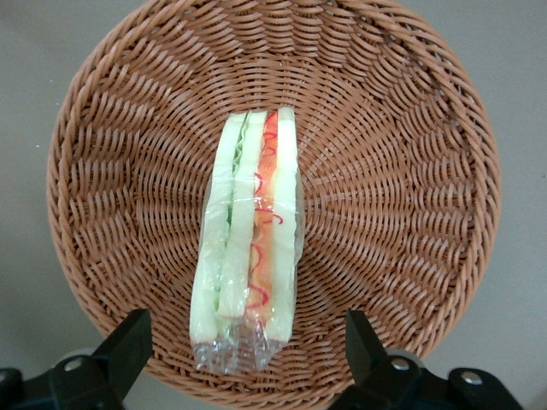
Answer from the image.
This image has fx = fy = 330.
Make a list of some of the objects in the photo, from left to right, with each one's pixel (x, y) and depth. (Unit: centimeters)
- wrapped sandwich: [244, 300]; 15.2 cm
- brown wicker basket: [399, 161]; 24.4 cm

